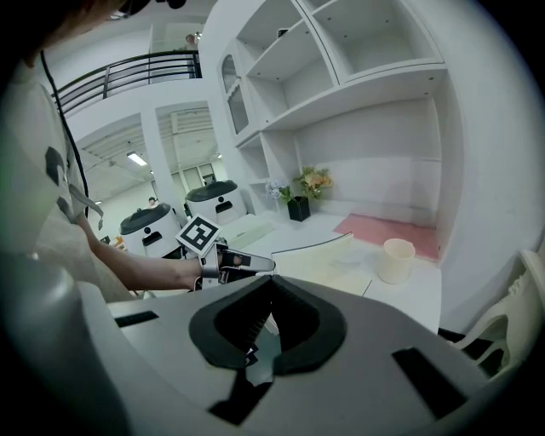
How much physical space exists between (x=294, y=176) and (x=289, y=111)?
377 mm

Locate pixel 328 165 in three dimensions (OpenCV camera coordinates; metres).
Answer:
(0.293, -0.251, 0.615)

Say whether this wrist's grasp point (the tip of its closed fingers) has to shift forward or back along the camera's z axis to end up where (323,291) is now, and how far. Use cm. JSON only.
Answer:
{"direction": "back", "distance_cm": 3.1}

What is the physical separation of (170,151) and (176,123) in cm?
145.2

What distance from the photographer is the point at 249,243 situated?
59.7cm

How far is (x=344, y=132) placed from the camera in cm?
48.1

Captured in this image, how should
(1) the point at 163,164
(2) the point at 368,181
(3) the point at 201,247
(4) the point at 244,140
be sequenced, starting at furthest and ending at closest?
(1) the point at 163,164 → (4) the point at 244,140 → (2) the point at 368,181 → (3) the point at 201,247

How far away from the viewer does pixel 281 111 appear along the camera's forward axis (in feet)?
1.99

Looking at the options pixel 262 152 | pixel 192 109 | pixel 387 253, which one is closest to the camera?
pixel 387 253

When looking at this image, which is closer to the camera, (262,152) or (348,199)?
(348,199)

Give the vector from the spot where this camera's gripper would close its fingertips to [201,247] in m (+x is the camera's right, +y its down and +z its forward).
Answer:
(-0.110, 0.003, 0.089)

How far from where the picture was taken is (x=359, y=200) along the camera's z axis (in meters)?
0.54

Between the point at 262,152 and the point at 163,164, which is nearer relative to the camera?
the point at 262,152

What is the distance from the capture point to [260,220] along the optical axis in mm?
688

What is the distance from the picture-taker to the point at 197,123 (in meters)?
2.36

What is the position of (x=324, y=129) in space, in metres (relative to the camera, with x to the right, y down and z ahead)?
(0.259, -0.417, 0.548)

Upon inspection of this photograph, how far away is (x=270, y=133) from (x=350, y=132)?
0.38 metres

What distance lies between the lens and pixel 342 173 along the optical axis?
0.57 metres

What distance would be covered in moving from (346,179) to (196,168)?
15.120ft

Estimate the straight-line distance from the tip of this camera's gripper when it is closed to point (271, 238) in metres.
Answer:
0.49

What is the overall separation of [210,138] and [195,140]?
504 mm

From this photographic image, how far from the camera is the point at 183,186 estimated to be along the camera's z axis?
371.3 centimetres

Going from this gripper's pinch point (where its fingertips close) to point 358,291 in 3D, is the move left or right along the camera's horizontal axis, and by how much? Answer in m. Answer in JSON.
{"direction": "right", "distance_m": 0.218}

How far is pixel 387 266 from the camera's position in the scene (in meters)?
0.24

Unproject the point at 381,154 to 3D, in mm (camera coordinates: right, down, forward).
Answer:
(443, -241, 403)

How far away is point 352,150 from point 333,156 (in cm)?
9.8

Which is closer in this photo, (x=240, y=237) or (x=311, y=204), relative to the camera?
(x=240, y=237)
